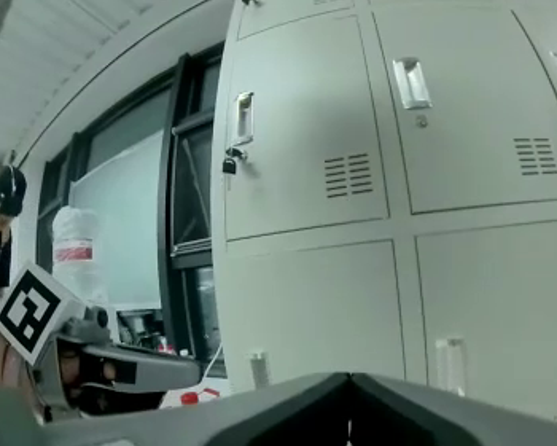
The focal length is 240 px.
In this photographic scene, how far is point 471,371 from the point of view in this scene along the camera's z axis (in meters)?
0.218

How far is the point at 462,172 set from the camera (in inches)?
10.65

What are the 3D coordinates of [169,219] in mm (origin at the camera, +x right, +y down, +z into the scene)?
(-668, -32, 1505)

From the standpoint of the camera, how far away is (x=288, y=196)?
377mm

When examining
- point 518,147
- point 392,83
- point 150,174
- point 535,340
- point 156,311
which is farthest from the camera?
point 150,174

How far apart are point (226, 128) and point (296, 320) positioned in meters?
0.363

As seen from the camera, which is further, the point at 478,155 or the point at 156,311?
the point at 156,311

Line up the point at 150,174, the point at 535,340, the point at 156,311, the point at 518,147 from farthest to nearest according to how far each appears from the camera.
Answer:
the point at 150,174 > the point at 156,311 > the point at 518,147 > the point at 535,340

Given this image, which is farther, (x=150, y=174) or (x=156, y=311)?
(x=150, y=174)

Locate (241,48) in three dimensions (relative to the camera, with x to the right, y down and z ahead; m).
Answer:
(-0.101, -0.380, 0.496)

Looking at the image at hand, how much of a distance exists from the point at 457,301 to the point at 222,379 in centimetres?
133.0

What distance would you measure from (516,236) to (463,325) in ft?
0.488

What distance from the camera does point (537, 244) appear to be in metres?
0.206

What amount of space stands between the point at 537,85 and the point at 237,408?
551mm

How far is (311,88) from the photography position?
0.397 m

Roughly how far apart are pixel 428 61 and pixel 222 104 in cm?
38.8

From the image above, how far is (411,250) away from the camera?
285mm

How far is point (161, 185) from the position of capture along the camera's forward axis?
153.8cm

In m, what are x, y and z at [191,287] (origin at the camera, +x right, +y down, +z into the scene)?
(-0.559, 0.392, 1.525)

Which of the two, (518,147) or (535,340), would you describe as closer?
(535,340)

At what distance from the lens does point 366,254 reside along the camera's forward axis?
1.020 feet

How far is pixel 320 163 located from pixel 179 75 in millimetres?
1911

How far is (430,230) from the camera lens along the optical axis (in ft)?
0.913
